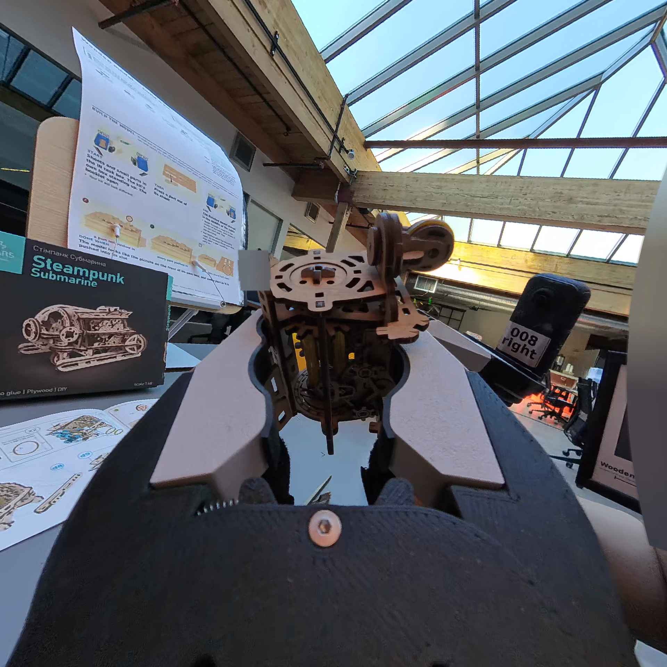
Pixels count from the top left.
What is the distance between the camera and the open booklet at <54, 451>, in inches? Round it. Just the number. 10
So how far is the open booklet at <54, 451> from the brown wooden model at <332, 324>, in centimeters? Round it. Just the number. 30
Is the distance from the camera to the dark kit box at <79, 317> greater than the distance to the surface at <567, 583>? Yes.
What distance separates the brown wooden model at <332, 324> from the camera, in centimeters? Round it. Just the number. 11
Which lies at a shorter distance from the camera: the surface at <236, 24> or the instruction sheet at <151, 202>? instruction sheet at <151, 202>
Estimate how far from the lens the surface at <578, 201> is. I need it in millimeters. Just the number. 3601
